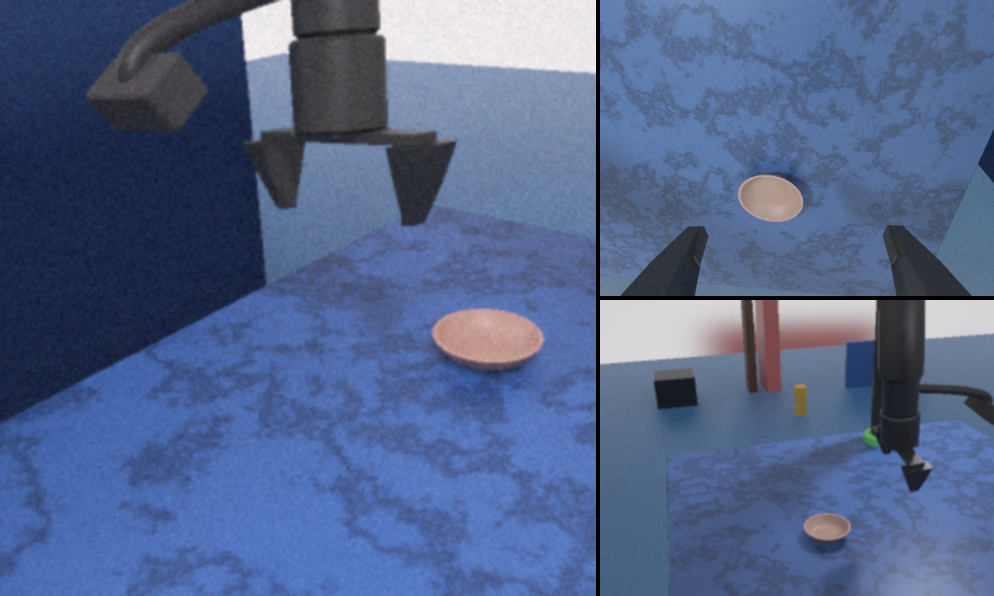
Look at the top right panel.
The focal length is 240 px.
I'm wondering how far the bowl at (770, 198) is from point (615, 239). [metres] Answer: 0.305 metres.
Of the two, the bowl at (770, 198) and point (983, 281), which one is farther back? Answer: Point (983, 281).
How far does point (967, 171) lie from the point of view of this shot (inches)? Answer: 9.9 inches.
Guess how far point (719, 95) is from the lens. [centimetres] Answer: 23.2 centimetres.
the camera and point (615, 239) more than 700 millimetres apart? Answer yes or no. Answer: No.
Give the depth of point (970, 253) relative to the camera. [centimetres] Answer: 130.0 centimetres.
